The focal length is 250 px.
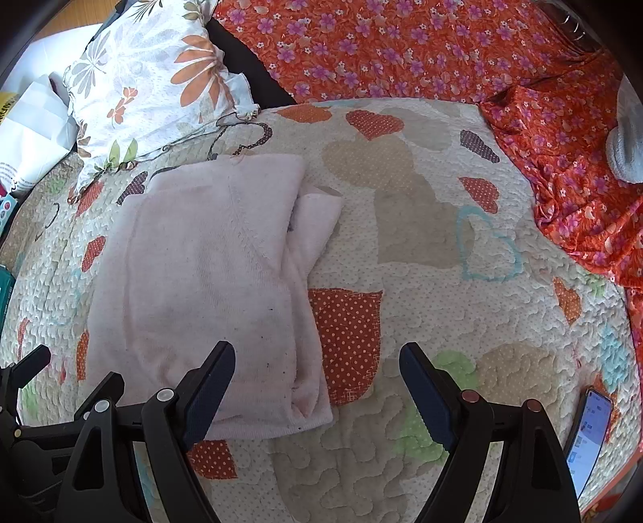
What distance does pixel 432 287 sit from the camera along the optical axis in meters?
0.20

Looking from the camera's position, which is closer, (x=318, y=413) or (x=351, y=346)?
(x=318, y=413)

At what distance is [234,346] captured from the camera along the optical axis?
14.0 centimetres

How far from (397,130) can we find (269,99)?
0.26 meters

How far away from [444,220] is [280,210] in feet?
0.55

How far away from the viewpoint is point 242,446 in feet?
0.46

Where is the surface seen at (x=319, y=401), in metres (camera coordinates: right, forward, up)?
(0.001, 0.141, -0.078)

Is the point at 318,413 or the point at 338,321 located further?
the point at 338,321

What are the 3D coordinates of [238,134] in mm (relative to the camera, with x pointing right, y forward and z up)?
(-123, 322, 219)

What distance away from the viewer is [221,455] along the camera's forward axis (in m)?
0.14

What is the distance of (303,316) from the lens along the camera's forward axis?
0.528ft

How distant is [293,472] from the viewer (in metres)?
0.13

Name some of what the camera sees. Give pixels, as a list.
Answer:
- phone (586, 438)

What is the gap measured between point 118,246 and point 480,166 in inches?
17.15

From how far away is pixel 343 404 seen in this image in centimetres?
15.4

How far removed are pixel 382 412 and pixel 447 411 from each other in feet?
0.34

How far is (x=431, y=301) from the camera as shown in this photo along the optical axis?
0.625ft

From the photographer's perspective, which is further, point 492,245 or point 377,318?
point 492,245
